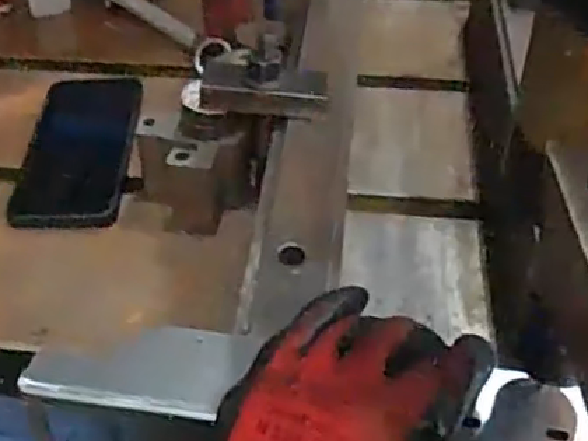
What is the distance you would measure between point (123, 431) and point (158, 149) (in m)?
0.199

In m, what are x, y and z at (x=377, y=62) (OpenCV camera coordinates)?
(0.074, -0.143, 0.707)

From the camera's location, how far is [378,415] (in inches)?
11.61

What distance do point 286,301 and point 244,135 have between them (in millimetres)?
170

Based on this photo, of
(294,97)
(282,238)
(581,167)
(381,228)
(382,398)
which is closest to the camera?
(581,167)

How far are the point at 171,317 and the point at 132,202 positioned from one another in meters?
0.109

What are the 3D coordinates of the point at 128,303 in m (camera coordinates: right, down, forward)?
(-0.105, 0.052, 0.491)

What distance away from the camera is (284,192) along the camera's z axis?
0.448m

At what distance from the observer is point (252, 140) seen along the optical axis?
1.739ft

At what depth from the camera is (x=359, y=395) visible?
0.991 ft

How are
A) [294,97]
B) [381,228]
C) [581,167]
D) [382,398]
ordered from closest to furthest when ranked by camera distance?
[581,167] < [382,398] < [294,97] < [381,228]

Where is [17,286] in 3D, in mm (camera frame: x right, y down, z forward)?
(-182, 44, 504)

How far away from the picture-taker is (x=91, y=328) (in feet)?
1.571

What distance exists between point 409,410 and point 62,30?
0.605m

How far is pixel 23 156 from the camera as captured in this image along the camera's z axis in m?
0.589

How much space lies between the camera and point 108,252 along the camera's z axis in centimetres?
52.4

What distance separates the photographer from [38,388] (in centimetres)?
35.0

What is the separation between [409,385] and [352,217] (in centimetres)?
24.5

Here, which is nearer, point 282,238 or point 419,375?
point 419,375

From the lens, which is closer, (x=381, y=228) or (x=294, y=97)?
(x=294, y=97)

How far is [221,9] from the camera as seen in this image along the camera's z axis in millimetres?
671

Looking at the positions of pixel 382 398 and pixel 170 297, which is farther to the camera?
pixel 170 297
